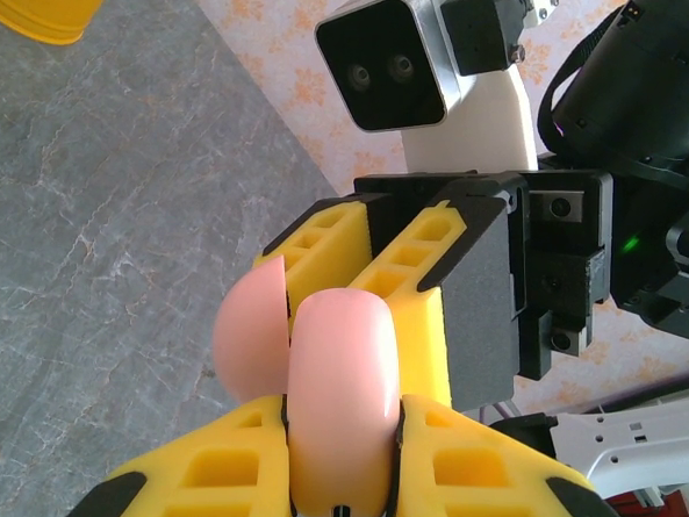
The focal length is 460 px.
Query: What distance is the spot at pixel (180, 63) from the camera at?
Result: Looking through the camera, the spot at pixel (180, 63) is about 0.483 metres away.
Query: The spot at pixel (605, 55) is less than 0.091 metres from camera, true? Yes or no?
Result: no
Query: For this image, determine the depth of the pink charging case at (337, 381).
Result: In this image, the depth of the pink charging case at (337, 381) is roughly 0.074 metres.
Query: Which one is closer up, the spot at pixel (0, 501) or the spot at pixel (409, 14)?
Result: Between the spot at pixel (0, 501) and the spot at pixel (409, 14), the one closer to the camera is the spot at pixel (409, 14).
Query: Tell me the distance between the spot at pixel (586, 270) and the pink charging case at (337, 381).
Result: The vector from the spot at pixel (586, 270) to the pink charging case at (337, 381) has a length of 0.095 metres.
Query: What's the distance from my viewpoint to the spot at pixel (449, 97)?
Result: From the viewpoint of this photo, the spot at pixel (449, 97) is 0.141 metres away.
